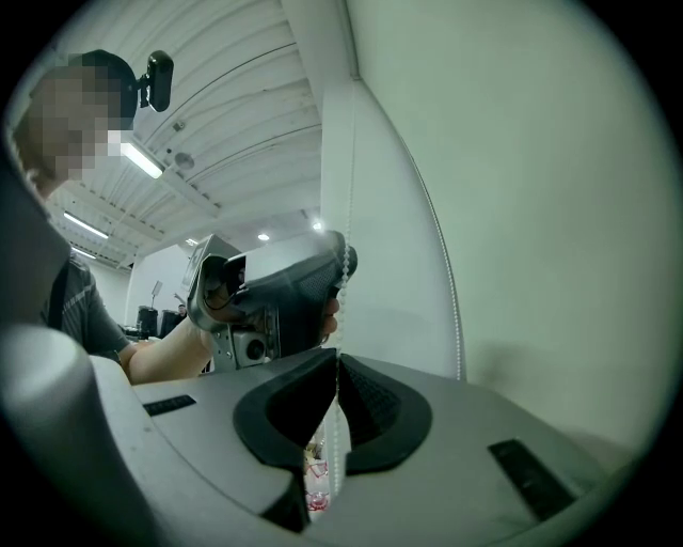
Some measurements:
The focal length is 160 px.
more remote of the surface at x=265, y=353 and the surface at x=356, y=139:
The surface at x=356, y=139.
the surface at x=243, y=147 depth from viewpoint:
1092 millimeters.
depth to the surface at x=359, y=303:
261 millimeters.
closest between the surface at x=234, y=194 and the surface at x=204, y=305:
The surface at x=204, y=305.
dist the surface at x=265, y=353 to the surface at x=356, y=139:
520 millimeters.
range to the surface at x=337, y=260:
121 millimeters.
